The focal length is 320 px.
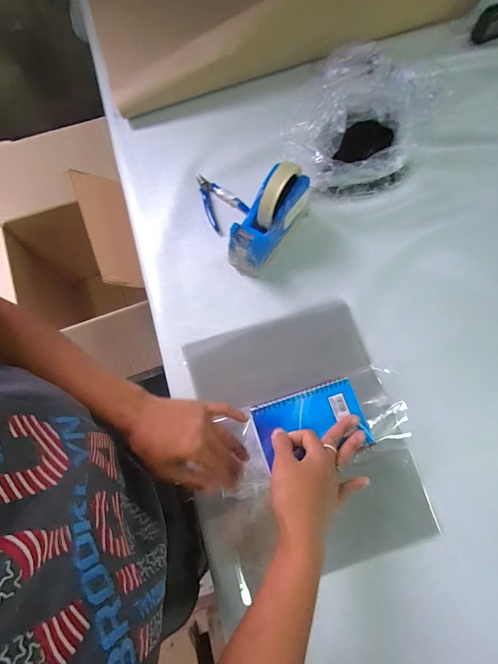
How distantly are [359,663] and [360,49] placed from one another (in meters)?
0.910

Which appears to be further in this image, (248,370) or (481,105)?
(481,105)

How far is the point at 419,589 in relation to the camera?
15.16 inches

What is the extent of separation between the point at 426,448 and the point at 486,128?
1.949 ft

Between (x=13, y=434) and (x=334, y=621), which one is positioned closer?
(x=13, y=434)

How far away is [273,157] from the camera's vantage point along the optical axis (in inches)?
21.54

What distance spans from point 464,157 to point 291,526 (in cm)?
65.7

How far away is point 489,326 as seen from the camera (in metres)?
0.505

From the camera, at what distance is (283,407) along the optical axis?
401 mm

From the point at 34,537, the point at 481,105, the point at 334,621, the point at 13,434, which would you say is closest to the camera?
the point at 34,537

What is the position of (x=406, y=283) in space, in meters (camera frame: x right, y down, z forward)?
(0.256, -0.078, 0.522)

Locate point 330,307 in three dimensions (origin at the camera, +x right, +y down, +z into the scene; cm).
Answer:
(12.4, -3.7, 49.1)

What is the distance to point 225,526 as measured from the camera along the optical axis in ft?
1.363

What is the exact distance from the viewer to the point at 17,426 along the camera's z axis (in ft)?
0.669

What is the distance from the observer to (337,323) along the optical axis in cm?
47.9

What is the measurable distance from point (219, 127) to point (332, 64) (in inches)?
8.96

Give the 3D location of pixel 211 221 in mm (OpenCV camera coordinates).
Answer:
(-63, -189, 550)

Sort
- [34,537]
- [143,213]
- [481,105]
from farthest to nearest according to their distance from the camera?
[481,105] → [143,213] → [34,537]

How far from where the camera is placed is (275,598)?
253 mm

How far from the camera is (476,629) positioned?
0.371 m

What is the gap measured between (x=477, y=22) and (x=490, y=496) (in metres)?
0.875

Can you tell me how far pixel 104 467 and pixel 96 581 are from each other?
8.5cm

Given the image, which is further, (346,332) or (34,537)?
(346,332)
